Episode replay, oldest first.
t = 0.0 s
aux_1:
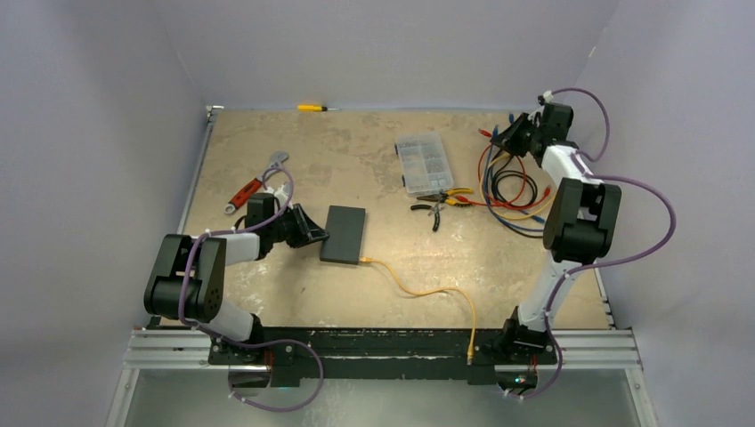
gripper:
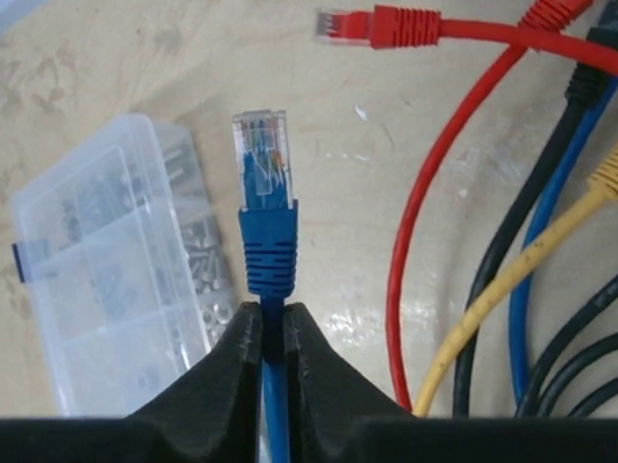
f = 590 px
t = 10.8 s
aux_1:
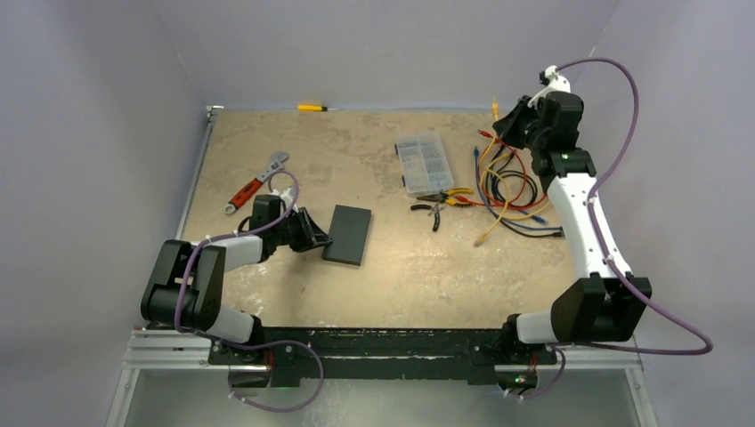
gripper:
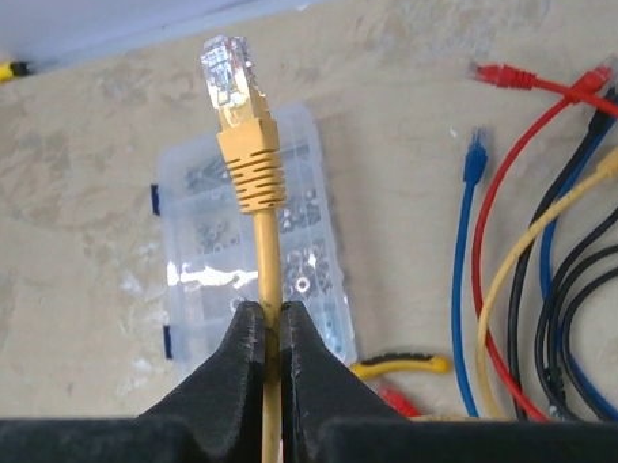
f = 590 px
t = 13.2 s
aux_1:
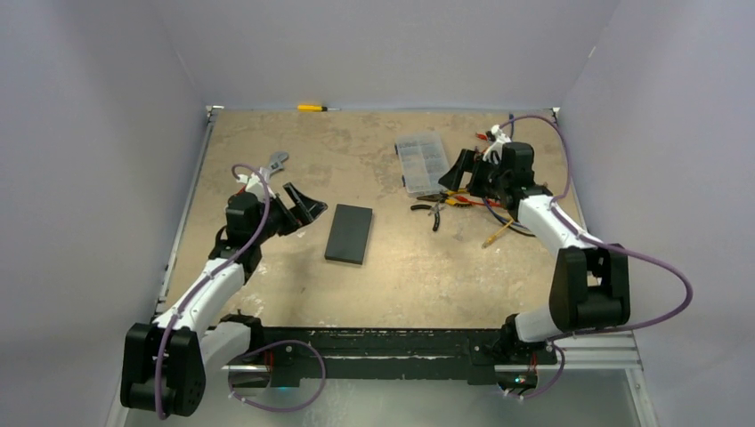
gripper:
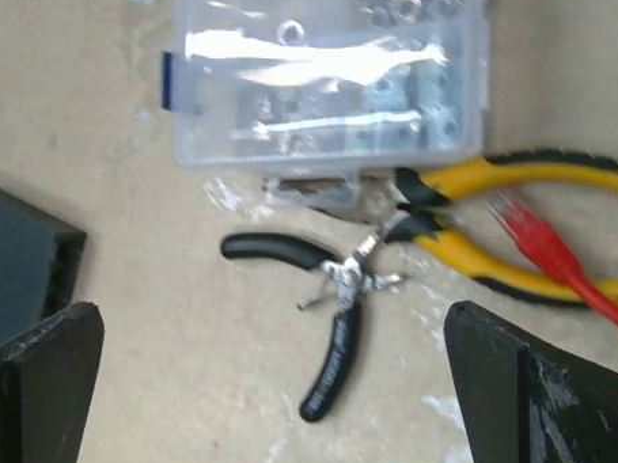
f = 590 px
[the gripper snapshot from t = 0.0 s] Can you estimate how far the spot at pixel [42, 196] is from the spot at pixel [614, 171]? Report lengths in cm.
About 29.7cm

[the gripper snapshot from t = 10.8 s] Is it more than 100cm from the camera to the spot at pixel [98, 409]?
No

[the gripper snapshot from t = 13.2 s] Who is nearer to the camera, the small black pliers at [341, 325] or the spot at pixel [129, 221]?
The small black pliers at [341, 325]

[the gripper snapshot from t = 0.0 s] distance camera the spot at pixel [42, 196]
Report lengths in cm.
About 34.3cm

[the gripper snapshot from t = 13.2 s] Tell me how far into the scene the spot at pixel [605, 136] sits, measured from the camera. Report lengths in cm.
About 22.5cm

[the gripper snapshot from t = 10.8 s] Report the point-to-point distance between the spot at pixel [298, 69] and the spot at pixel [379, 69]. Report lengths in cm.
About 7.2cm

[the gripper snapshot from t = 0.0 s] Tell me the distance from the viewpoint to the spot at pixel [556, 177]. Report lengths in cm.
About 20.9cm

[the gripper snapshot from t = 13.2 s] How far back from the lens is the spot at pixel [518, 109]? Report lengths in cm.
About 24.0cm

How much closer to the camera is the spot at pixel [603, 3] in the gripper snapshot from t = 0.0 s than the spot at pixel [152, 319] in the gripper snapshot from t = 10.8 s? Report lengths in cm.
29.5cm

